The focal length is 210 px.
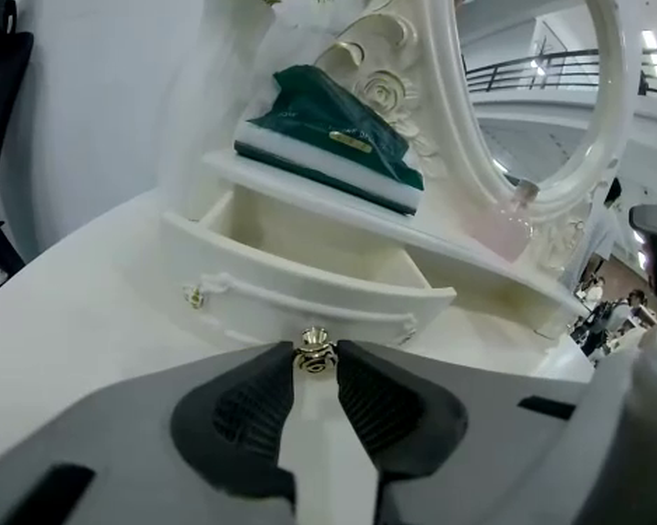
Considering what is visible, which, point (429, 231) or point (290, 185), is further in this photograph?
point (429, 231)

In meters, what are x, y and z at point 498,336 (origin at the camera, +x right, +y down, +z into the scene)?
(0.249, 0.114, 0.265)

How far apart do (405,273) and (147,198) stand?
299 mm

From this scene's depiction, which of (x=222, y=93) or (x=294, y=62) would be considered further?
(x=294, y=62)

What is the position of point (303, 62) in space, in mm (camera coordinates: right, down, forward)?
(-25, -221, 174)

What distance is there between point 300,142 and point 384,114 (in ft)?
0.419

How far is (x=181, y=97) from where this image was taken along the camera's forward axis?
0.467ft

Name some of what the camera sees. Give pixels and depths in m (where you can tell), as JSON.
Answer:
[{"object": "small metal knob", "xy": [315, 353], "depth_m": 0.106}, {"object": "small white drawer", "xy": [315, 290]}]

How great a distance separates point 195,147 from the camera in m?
0.168

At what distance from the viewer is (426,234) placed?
165mm

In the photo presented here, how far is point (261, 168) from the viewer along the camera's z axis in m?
0.139

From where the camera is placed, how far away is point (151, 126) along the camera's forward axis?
0.192 m

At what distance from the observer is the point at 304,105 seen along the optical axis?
0.143 meters

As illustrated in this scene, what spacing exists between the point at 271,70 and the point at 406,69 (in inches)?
6.27

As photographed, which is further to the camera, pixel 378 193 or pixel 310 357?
pixel 378 193

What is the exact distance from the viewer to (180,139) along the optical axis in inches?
6.42

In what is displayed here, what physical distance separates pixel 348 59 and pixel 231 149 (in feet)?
0.564

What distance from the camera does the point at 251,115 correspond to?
0.136 meters
